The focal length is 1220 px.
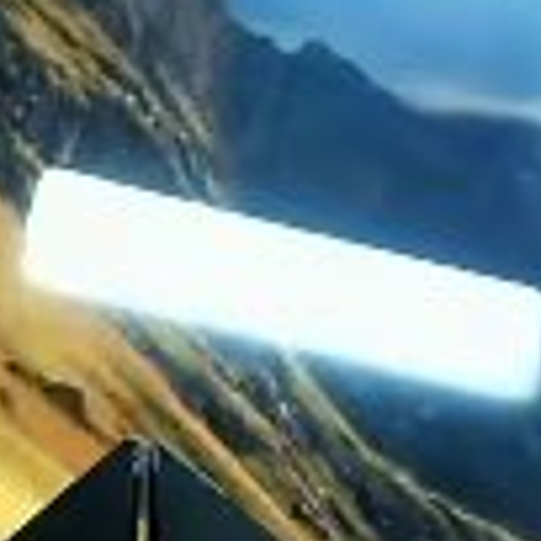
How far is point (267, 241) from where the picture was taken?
57.7 cm

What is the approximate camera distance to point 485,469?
22.25 inches

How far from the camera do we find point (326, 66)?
614 mm

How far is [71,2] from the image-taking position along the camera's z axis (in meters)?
0.599

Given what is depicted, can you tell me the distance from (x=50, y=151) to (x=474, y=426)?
0.236 metres

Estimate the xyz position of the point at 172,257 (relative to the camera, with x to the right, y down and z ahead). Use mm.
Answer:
(-46, -6, 566)

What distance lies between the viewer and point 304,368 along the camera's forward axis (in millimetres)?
562

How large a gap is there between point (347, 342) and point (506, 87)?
0.154 metres

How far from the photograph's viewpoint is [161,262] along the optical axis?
564 millimetres

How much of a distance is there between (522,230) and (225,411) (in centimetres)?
17.3

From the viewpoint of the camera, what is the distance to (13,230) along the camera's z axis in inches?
21.86

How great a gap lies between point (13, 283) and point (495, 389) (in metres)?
0.229

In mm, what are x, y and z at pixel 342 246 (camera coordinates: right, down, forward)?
(33, -11, 584)

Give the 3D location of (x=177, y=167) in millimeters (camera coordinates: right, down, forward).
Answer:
(-44, -49, 582)

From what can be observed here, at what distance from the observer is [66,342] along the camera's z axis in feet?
1.782

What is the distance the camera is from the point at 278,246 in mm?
577

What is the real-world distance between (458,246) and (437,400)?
7.7cm

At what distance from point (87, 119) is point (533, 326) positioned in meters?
0.233
